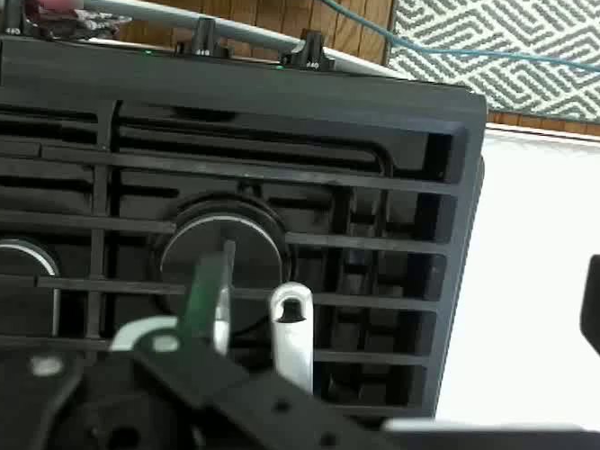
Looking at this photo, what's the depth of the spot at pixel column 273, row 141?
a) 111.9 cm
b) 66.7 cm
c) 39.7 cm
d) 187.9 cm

c

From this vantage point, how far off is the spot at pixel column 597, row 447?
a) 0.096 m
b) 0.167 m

a

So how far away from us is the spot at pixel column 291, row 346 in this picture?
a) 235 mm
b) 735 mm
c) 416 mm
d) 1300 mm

c

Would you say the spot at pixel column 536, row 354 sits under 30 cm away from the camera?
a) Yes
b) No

b

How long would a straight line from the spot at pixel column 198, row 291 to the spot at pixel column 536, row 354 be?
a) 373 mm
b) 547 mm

b

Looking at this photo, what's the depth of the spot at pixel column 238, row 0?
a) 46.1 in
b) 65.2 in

a

